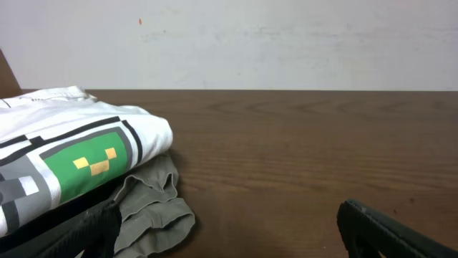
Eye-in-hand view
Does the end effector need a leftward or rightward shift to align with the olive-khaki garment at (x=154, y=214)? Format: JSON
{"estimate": "left"}
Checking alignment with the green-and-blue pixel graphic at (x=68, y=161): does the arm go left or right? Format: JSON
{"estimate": "left"}
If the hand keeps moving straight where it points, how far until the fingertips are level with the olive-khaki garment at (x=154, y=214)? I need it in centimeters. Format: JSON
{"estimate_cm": 9.3}
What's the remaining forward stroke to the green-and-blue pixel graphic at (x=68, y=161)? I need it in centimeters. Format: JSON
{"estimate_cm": 7.7}
